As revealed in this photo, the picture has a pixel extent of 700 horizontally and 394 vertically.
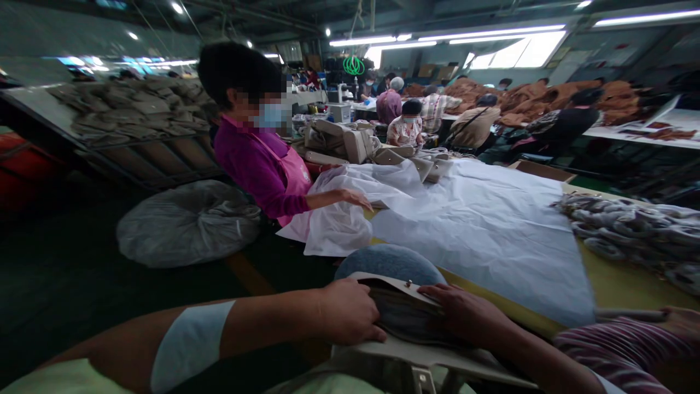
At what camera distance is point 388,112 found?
2.445 meters

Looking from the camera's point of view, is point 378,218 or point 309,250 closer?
point 309,250

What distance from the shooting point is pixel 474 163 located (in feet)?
4.043

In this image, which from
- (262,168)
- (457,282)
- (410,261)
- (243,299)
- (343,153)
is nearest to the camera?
(243,299)

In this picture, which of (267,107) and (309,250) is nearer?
(267,107)

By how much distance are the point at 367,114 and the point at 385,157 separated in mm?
3296

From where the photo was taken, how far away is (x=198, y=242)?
1.406m

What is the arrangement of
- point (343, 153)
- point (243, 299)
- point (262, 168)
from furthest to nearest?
point (343, 153) → point (262, 168) → point (243, 299)

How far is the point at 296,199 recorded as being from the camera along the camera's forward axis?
1.780 ft

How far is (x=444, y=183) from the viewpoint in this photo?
3.446 feet

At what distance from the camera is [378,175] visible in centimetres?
93.1

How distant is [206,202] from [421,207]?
1960mm

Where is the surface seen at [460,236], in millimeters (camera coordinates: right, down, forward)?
(464, 231, 726)

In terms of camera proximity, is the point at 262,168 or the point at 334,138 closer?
the point at 262,168

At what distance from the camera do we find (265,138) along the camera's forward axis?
0.617 m

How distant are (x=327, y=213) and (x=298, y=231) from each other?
7.89 inches

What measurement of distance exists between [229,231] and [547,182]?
237.9cm

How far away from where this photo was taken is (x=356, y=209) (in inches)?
26.70

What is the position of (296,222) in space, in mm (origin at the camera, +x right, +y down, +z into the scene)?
(-246, 161, 772)

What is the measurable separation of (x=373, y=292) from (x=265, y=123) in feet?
2.178

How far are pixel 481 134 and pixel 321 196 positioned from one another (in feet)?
8.085

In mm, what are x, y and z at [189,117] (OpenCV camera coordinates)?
(-1718, -1092, 1809)

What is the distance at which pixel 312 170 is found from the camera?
0.896 meters
